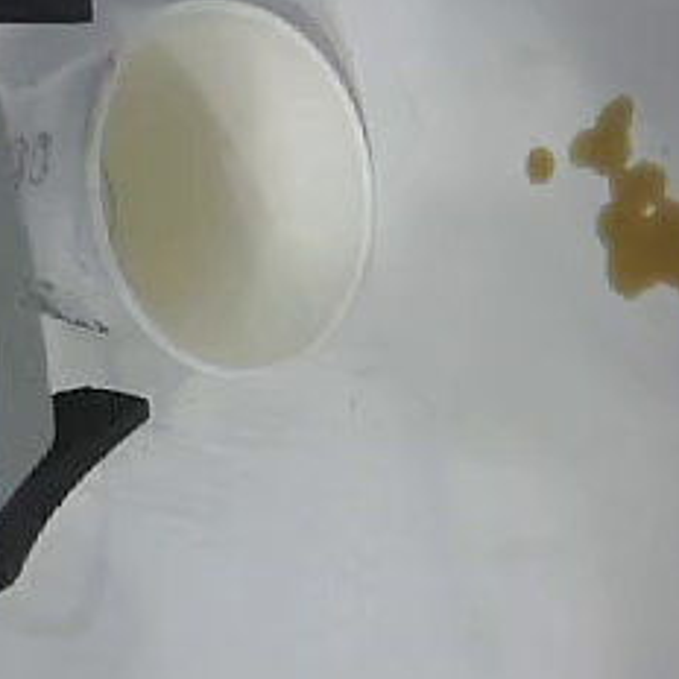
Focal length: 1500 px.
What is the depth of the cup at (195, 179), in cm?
41.1
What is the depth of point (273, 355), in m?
0.407
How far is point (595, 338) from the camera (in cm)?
35.1
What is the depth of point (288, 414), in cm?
40.7
